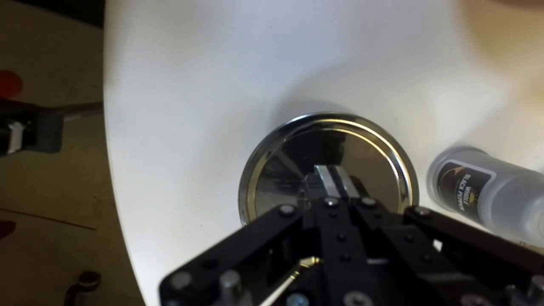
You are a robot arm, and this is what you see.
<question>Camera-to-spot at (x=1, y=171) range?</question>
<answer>93.3 centimetres</answer>
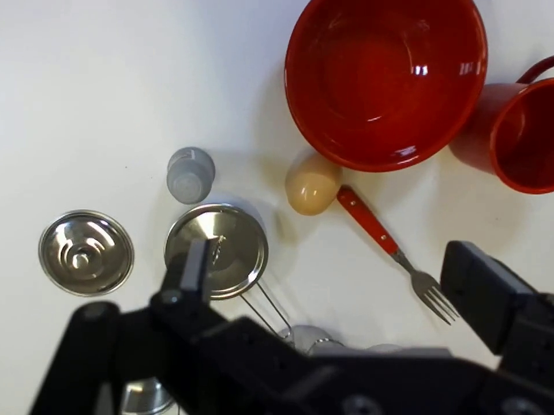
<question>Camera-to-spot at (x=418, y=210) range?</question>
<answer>44.3 centimetres</answer>
